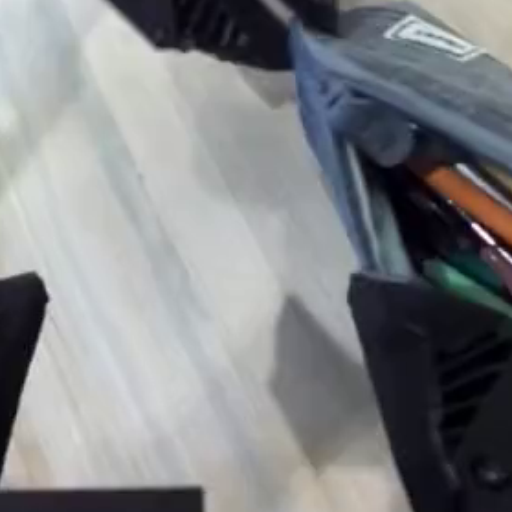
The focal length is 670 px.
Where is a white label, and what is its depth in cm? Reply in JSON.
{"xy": [411, 30], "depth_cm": 27.5}
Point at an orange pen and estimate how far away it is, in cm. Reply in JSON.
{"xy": [445, 178], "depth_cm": 26.1}
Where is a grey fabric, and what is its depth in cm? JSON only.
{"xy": [371, 76], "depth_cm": 23.1}
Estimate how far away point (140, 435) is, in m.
0.389
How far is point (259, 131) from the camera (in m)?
0.358
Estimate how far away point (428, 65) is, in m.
0.245
